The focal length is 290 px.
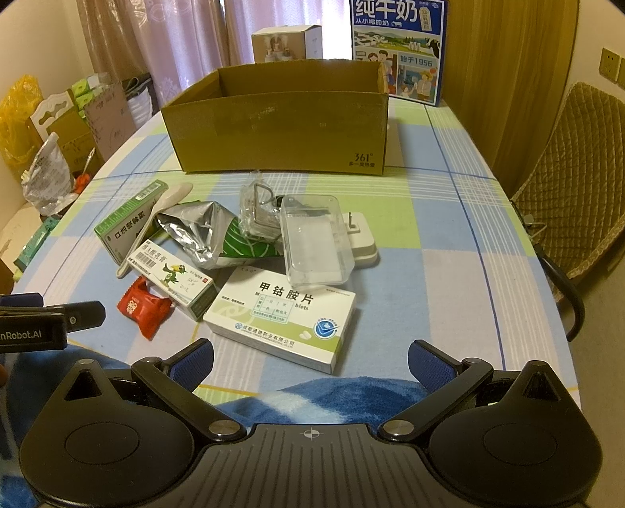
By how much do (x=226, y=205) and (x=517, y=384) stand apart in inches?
15.39

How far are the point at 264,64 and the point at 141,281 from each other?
17.84 inches

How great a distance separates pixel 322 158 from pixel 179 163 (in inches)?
9.54

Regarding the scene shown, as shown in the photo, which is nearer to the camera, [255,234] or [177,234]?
[255,234]

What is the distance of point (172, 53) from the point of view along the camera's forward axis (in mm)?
1277

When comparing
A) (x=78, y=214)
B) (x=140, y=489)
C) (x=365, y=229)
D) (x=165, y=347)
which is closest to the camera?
(x=140, y=489)

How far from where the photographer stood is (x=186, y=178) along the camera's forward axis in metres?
0.456

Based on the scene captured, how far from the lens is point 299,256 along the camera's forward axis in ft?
0.889

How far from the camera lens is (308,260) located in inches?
10.64

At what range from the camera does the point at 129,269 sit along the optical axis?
325mm

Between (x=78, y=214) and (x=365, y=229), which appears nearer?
(x=365, y=229)

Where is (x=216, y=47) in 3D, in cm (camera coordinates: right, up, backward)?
(-51.3, 113.2, -126.6)

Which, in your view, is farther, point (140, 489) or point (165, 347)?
point (165, 347)

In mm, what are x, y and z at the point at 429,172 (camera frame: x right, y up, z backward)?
(180, 127, -422)

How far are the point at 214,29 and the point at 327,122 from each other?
4.664ft

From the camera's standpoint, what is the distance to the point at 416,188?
0.395 m

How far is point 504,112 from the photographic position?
703 millimetres

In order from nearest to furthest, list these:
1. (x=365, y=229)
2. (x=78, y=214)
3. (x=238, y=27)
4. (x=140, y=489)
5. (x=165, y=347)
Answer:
1. (x=140, y=489)
2. (x=165, y=347)
3. (x=365, y=229)
4. (x=78, y=214)
5. (x=238, y=27)

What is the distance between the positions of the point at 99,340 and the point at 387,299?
314mm

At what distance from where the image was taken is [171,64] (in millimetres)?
1332

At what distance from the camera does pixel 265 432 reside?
5.4 cm

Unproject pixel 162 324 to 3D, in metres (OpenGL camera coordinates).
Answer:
(-0.154, -0.071, -0.271)

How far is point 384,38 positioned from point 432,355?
69.5 centimetres
